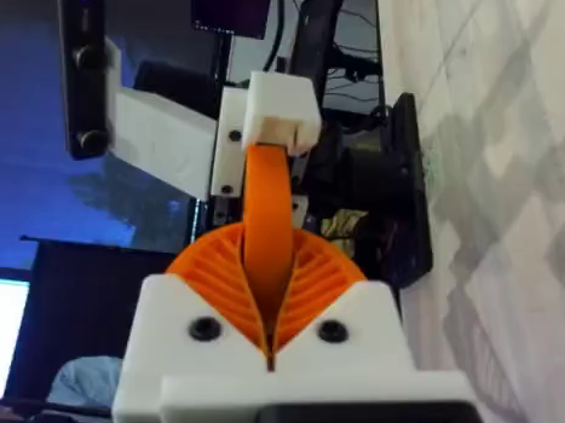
I'd like the distance from the camera to the surface at (x=168, y=334). Report lengths in m. Format: JSON -> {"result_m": 0.13}
Seen from the camera, which is farther off, the surface at (x=352, y=160) or the surface at (x=200, y=191)? Format: JSON -> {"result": "surface at (x=352, y=160)"}
camera to the surface at (x=115, y=307) distance pls
Report lengths in m. Format: JSON -> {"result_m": 1.93}
